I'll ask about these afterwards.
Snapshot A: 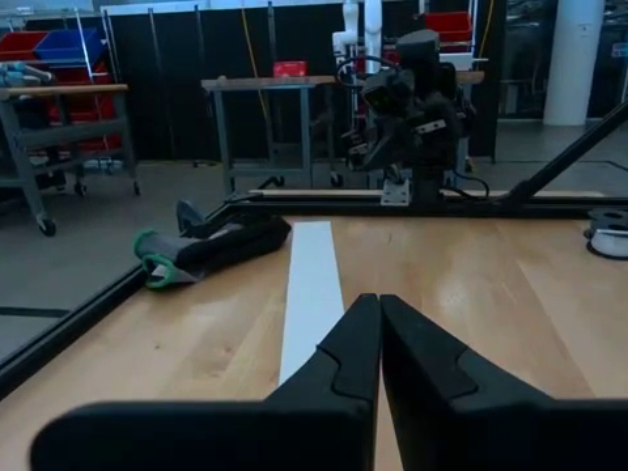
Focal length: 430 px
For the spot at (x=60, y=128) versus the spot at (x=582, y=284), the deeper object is the spot at (x=60, y=128).
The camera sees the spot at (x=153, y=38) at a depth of 435 centimeters.
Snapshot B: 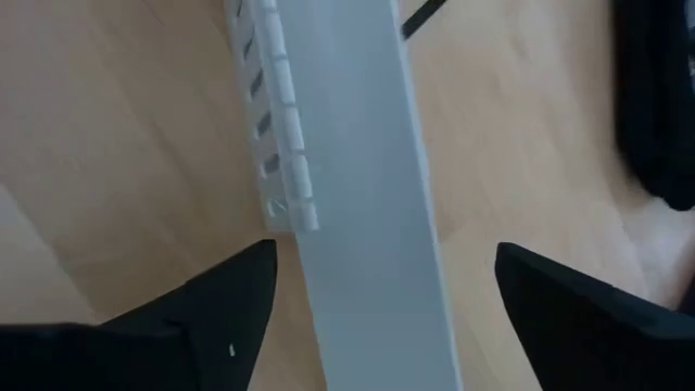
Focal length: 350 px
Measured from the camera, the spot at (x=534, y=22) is 24 centimeters away.
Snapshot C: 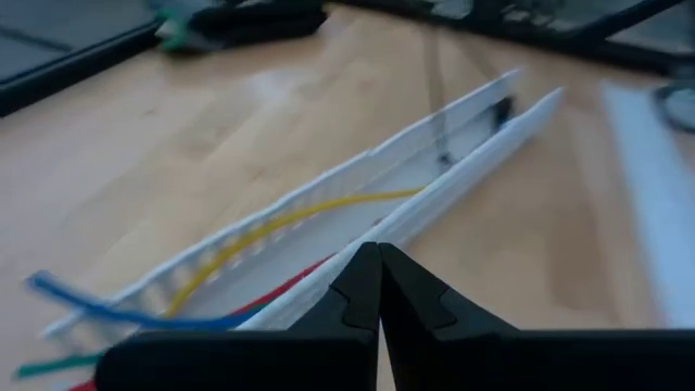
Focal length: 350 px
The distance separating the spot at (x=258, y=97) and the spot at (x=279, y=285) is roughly 22 centimeters.
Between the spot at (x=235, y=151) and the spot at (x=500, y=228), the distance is 21 centimeters.
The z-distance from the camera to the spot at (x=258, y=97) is 35 centimeters.
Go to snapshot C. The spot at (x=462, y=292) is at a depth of 21 centimeters.
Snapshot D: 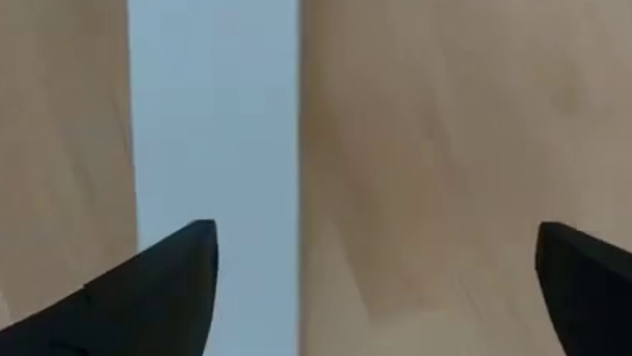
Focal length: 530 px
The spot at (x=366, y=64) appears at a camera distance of 20 centimeters.
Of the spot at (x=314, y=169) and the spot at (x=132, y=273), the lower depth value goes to the spot at (x=132, y=273).
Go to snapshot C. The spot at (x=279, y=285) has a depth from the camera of 20 centimeters.
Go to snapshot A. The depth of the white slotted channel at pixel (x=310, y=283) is 42 centimeters.
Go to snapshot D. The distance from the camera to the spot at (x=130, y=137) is 20 centimeters.
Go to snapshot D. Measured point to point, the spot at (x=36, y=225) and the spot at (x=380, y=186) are 14 centimeters apart.
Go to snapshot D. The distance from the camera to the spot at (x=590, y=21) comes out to 19 centimeters.
